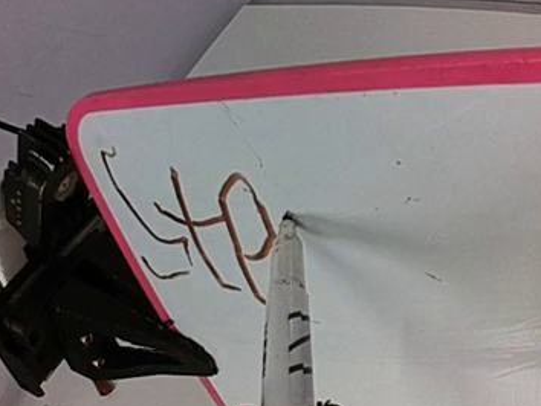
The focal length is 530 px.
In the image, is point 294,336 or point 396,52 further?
point 396,52

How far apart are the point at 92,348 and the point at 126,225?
0.083 meters

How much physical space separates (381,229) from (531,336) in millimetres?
51

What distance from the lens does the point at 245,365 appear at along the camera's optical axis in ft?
0.731

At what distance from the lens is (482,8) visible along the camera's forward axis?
1.691ft

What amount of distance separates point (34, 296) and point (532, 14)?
19.80 inches

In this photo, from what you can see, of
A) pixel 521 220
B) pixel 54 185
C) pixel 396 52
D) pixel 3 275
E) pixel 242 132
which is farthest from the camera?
pixel 396 52

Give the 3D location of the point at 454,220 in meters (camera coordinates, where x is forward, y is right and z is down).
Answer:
(0.118, 0.043, 0.005)

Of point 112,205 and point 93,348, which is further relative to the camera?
point 93,348

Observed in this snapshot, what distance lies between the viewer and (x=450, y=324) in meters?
0.141

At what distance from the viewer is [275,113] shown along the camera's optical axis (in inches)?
5.02

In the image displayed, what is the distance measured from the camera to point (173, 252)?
0.643 ft

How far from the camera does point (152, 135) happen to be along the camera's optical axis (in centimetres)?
16.0

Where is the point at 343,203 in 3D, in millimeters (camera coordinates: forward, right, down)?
(134, 19, 0)

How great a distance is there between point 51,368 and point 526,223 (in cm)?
23.8

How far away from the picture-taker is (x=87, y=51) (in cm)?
62.2

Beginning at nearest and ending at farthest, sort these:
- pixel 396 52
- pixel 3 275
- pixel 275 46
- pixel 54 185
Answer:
1. pixel 54 185
2. pixel 3 275
3. pixel 396 52
4. pixel 275 46

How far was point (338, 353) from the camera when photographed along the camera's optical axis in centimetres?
18.0

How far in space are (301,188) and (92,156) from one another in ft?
0.295

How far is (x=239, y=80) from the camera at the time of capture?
0.423 ft

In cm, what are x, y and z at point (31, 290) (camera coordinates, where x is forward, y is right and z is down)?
(23.2, -11.4, 4.3)

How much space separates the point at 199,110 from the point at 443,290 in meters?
0.082
